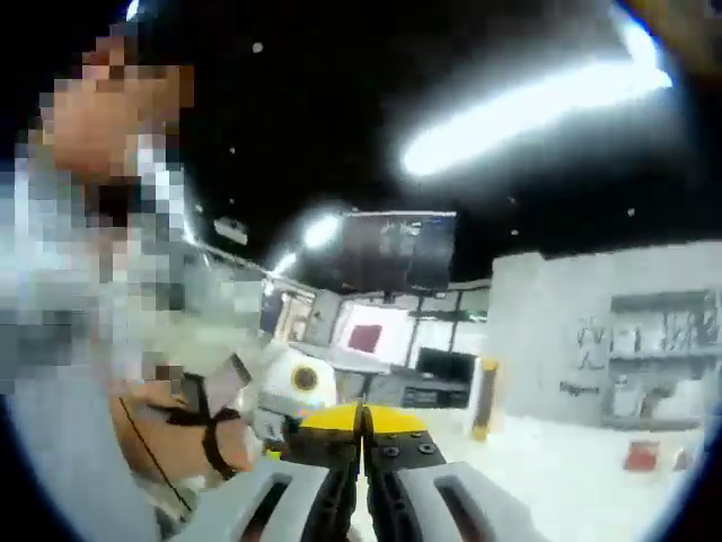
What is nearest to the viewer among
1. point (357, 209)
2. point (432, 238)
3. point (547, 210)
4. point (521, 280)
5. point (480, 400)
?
point (480, 400)

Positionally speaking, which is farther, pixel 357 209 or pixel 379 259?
pixel 357 209

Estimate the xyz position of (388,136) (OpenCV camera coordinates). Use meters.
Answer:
(0.230, -1.440, 1.851)

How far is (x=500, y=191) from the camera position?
2.06m

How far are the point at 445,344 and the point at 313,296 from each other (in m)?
2.93

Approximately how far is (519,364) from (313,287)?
4255mm

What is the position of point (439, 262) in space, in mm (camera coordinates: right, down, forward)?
(279, -109, 844)

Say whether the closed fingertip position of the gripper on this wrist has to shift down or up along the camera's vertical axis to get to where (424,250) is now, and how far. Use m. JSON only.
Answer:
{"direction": "up", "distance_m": 0.217}

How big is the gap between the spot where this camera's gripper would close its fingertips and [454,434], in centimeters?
60.8

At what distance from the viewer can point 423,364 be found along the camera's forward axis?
379.9 cm

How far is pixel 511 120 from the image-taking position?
1079 millimetres

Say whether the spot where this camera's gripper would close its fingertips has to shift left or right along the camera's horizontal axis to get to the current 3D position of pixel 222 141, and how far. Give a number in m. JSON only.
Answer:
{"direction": "left", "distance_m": 1.732}

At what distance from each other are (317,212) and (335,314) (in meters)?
2.53

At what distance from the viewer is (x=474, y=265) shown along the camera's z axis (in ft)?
11.89

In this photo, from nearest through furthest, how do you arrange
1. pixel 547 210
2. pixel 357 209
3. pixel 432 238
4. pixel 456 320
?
pixel 432 238, pixel 547 210, pixel 357 209, pixel 456 320

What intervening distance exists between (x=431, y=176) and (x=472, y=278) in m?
2.43

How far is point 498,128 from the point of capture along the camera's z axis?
1.19 m

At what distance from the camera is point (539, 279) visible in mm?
2360

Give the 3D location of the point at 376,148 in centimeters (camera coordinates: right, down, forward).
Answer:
(12.3, -141.0, 203.5)

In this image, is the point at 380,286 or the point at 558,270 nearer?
the point at 380,286

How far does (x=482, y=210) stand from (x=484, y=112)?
142.5cm

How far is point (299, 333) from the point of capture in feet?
16.17

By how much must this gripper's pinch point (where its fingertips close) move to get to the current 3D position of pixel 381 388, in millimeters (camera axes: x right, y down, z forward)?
(180, 967, 2246)

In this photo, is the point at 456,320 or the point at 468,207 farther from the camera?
the point at 456,320

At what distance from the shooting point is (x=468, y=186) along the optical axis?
2172 millimetres

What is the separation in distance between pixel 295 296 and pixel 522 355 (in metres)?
4.36

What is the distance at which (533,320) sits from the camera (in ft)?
7.52
